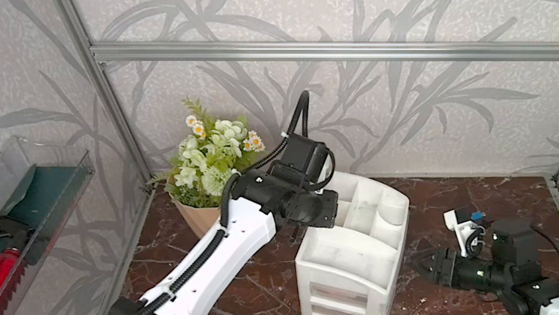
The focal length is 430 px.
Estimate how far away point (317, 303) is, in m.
0.837
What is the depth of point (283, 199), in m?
0.574
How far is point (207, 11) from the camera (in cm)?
91.3
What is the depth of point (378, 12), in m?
0.920
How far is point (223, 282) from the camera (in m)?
0.523
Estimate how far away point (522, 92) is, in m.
1.074
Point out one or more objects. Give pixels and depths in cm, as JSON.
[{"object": "black clamp in tray", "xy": [18, 232], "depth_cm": 66.6}, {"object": "green card in tray", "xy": [48, 192], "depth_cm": 77.5}]
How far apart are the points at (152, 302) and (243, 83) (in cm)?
71.1
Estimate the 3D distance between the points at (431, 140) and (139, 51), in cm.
75.0
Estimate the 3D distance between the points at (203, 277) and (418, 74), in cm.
76.4
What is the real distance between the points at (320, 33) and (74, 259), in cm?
73.0
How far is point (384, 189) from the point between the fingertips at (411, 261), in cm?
15.5
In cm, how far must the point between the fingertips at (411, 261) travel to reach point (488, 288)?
15.5
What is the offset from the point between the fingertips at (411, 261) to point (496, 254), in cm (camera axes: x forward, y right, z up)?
-13.7, 11.0, 2.6
